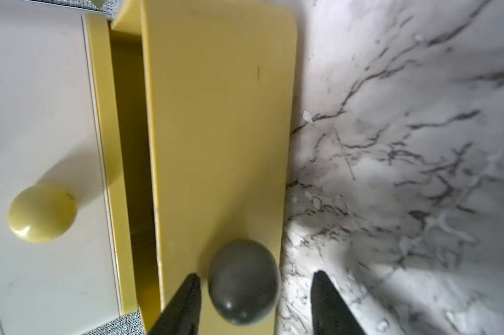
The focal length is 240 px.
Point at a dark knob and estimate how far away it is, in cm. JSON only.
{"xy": [244, 282], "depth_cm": 8.3}
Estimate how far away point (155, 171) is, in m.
0.078
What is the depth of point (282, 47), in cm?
9.3
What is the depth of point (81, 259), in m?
0.151
